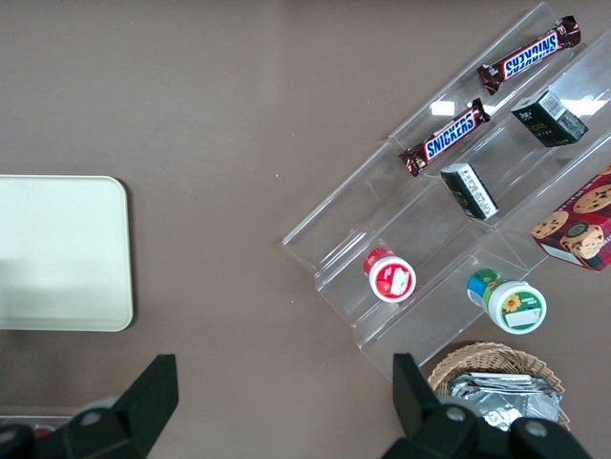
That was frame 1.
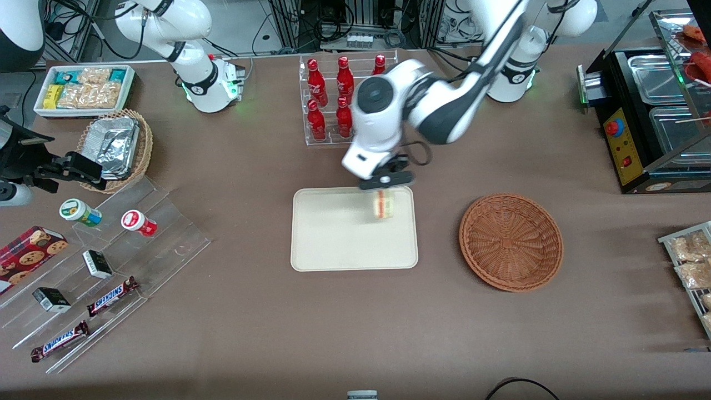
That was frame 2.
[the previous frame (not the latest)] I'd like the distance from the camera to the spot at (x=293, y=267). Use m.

0.62

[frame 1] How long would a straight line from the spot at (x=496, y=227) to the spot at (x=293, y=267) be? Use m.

0.30

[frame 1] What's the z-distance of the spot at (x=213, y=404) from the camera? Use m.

0.66

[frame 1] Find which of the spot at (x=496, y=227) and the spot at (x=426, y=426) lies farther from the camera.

spot at (x=496, y=227)

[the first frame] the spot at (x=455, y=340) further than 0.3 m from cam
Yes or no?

yes

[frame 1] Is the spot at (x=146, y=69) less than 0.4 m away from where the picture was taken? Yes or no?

no

